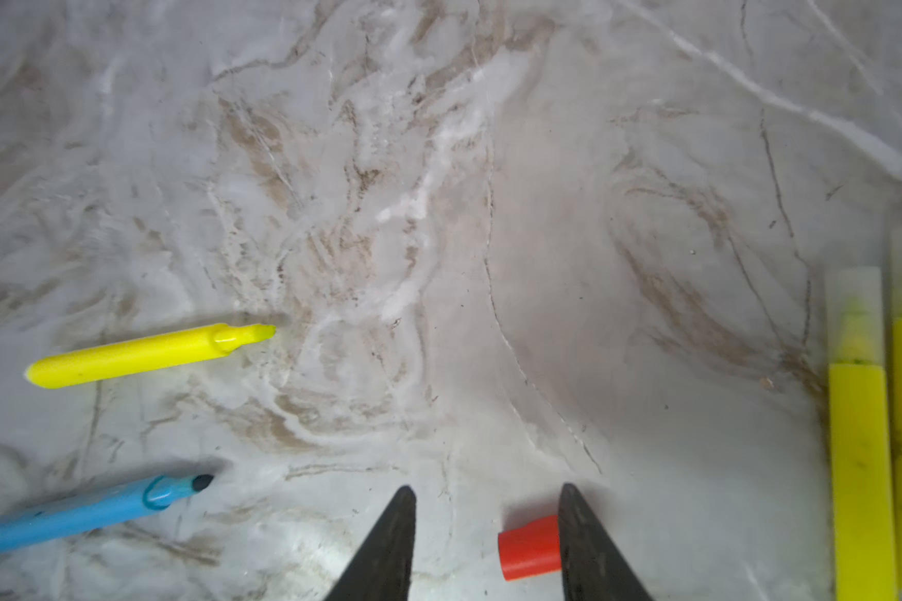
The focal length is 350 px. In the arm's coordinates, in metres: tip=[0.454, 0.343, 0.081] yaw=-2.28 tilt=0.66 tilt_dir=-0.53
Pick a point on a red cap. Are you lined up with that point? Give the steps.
Red cap: pixel (530, 544)
Where the gripper would land if lowered vertically: (501, 454)
Error right in the image ~ 0.013 m
Error up in the image ~ -0.030 m
Image right, in the arm's axes = (cos(yaw), sin(yaw)) = (cos(-2.28), sin(-2.28)) = (-0.651, -0.759)
Image up, in the arm's axes = (-sin(yaw), cos(yaw)) = (0.759, -0.651)
Move = error right * image right + error up * image up = 0.013 * (-0.651, -0.759) + (-0.030) * (0.759, -0.651) = (-0.031, 0.010) m
Goal = tip + move = (0.454, 0.343) + (-0.031, 0.010) = (0.423, 0.353) m
Distance to move = sqrt((-0.031)**2 + 0.010**2) = 0.033 m
Lined up (within 0.02 m)? 0.033 >= 0.02, so no
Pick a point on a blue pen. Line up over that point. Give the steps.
Blue pen: pixel (80, 513)
Where the gripper would land if lowered vertically: (501, 454)
Error right in the image ~ -0.186 m
Error up in the image ~ -0.023 m
Image right, in the arm's axes = (cos(yaw), sin(yaw)) = (cos(-2.28), sin(-2.28)) = (-0.651, -0.759)
Image up, in the arm's axes = (-sin(yaw), cos(yaw)) = (0.759, -0.651)
Move = error right * image right + error up * image up = -0.186 * (-0.651, -0.759) + (-0.023) * (0.759, -0.651) = (0.104, 0.156) m
Goal = tip + move = (0.454, 0.343) + (0.104, 0.156) = (0.558, 0.499) m
Distance to move = sqrt(0.104**2 + 0.156**2) = 0.187 m
Lined up already (within 0.02 m)? 0.187 >= 0.02, so no
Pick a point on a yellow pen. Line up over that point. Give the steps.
Yellow pen: pixel (867, 593)
Where the gripper would land if lowered vertically: (501, 454)
Error right in the image ~ 0.128 m
Error up in the image ~ -0.039 m
Image right, in the arm's axes = (cos(yaw), sin(yaw)) = (cos(-2.28), sin(-2.28)) = (-0.651, -0.759)
Image up, in the arm's axes = (-sin(yaw), cos(yaw)) = (0.759, -0.651)
Move = error right * image right + error up * image up = 0.128 * (-0.651, -0.759) + (-0.039) * (0.759, -0.651) = (-0.113, -0.072) m
Goal = tip + move = (0.454, 0.343) + (-0.113, -0.072) = (0.341, 0.271) m
Distance to move = sqrt((-0.113)**2 + (-0.072)**2) = 0.134 m
Lined up already (within 0.02 m)? 0.134 >= 0.02, so no
